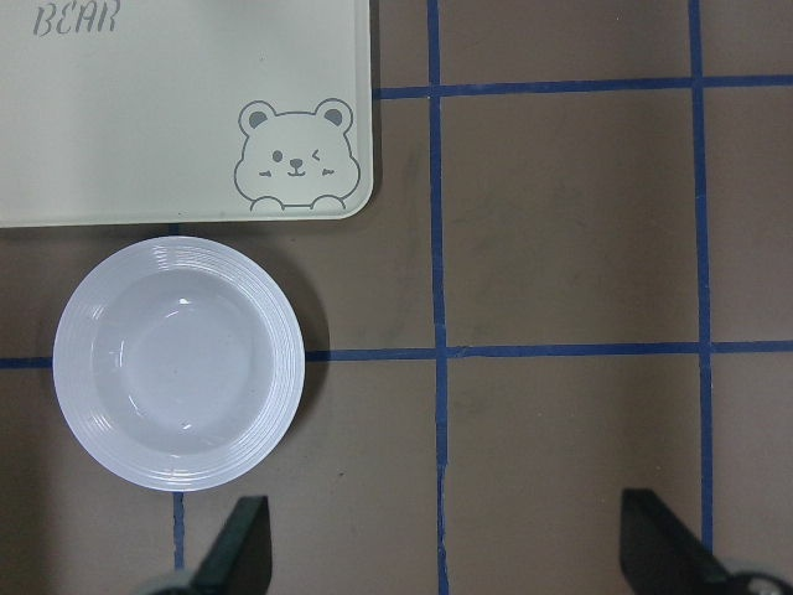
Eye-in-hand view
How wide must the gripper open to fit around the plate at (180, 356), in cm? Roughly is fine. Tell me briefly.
The width across the plate at (180, 356) works out to 22 centimetres.

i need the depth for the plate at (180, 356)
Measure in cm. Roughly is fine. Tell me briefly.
The distance between the lens and the plate at (180, 356) is 52 centimetres.

